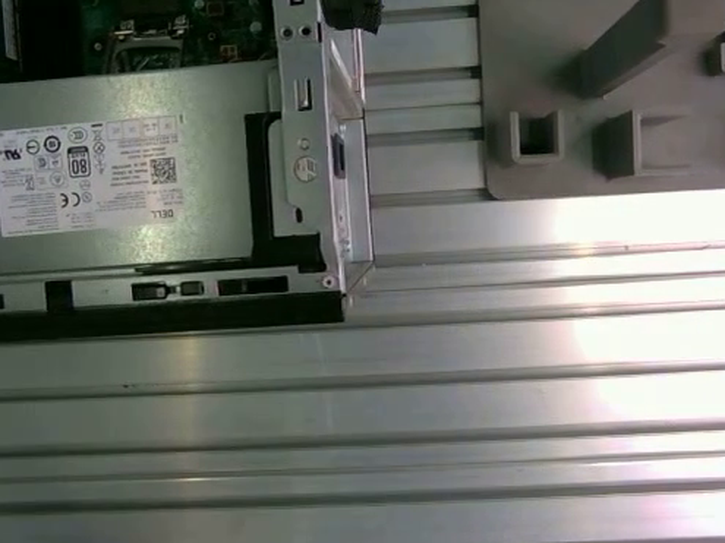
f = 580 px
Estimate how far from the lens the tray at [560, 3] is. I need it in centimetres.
about 35.1 centimeters
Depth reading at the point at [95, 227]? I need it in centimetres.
about 23.2 centimeters
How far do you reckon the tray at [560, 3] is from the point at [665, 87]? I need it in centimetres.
about 8.5 centimeters
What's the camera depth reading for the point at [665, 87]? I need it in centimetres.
about 35.0 centimeters
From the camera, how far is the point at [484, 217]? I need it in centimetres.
about 37.5 centimeters
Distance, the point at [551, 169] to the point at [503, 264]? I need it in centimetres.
about 6.9 centimeters
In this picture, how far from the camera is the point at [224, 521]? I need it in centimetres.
about 41.1 centimeters
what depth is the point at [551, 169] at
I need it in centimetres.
about 36.3 centimeters
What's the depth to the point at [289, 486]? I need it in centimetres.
about 40.5 centimeters
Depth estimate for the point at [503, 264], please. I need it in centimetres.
about 37.7 centimeters
